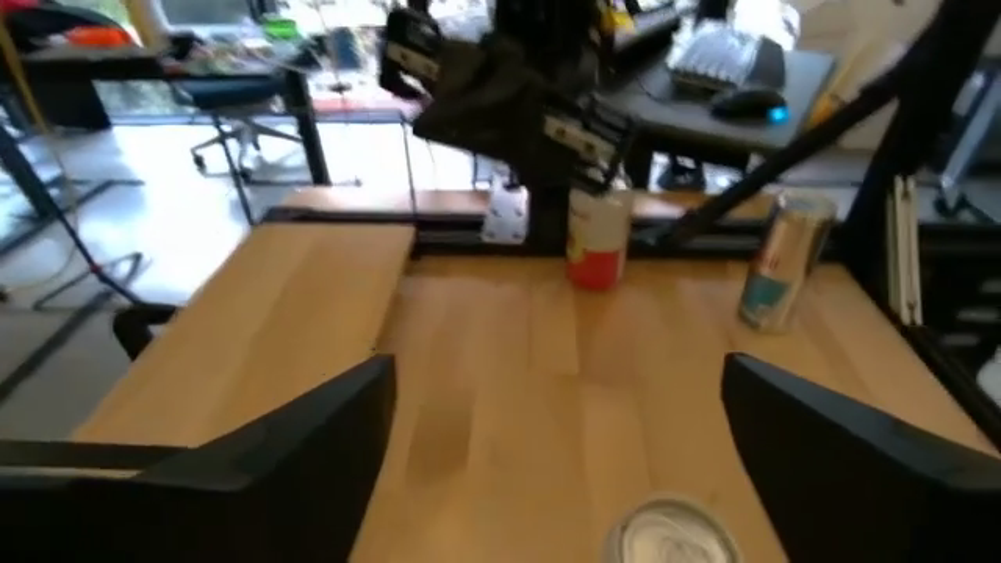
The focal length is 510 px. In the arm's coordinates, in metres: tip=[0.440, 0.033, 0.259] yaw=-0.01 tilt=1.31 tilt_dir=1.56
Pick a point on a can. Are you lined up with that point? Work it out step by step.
Can: pixel (804, 211)
Spot straight below the gripper: below the image
Offset right in the image: about 0.251 m
Offset up in the image: about 0.321 m
Image right, in the arm's axes = (cos(yaw), sin(yaw)) = (cos(-0.01), sin(-0.01)) = (1.000, -0.010)
Image up, in the arm's axes = (-sin(yaw), cos(yaw)) = (0.010, 1.000)
Move = offset right * image right + offset up * image up = 0.251 * (1.000, -0.010) + 0.321 * (0.010, 1.000) = (0.254, 0.318) m
Target = tip + move = (0.440, 0.033) + (0.254, 0.318) = (0.694, 0.351) m
Length of the move = sqrt(0.254^2 + 0.318^2) = 0.407 m
Lined up (within 0.02 m)? 0.407 >= 0.02, so no
